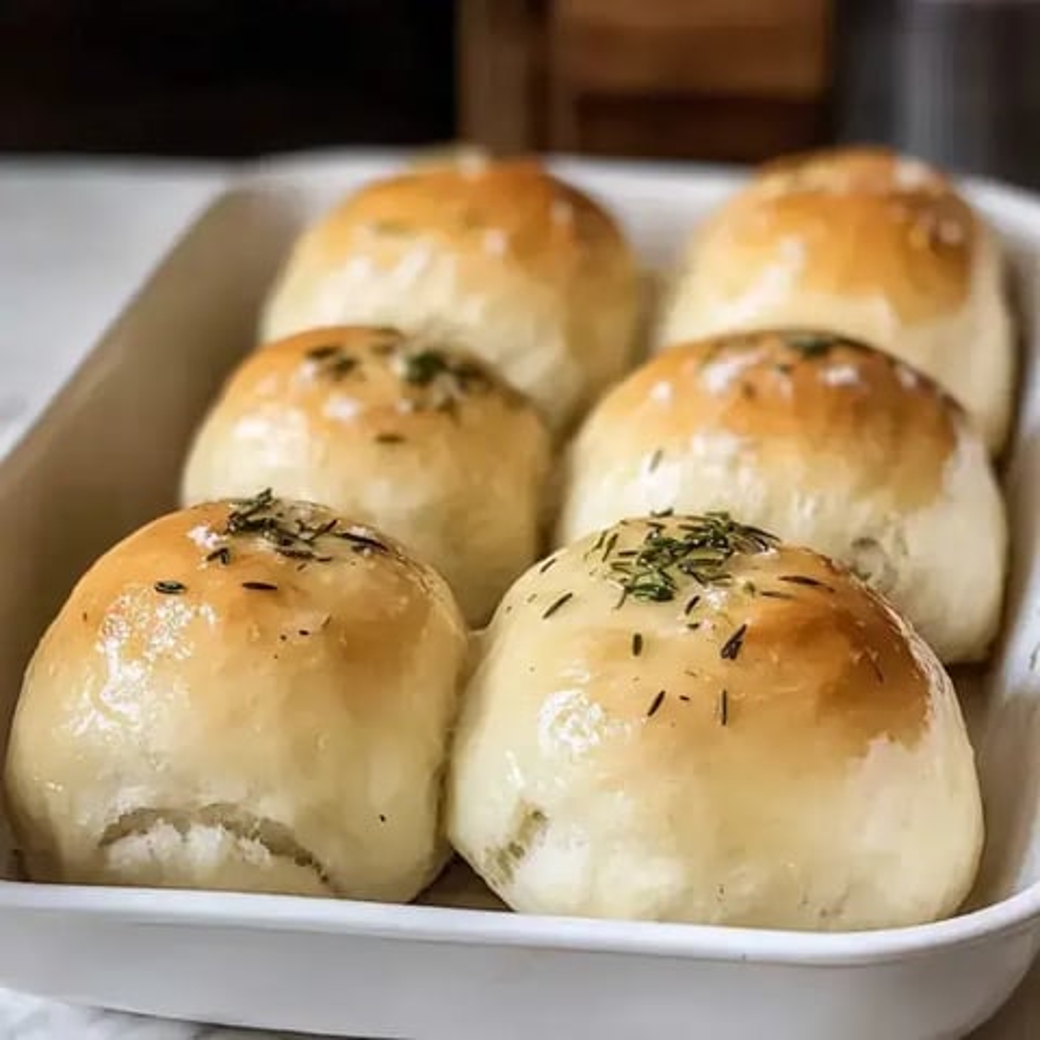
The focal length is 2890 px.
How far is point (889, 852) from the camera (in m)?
0.451
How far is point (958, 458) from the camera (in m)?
0.562
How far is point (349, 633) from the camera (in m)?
0.471
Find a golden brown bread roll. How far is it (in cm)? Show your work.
Position in the image: (713, 742)
Edge pixels: (466, 694), (978, 794)
Span in the image = √((978 − 466)² + (794 − 694)²) = 522 px
True span ≈ 8.2 cm
Depth = focal length × true span ÷ span in the image = 2890 × 8.2 ÷ 522 = 45.4 cm
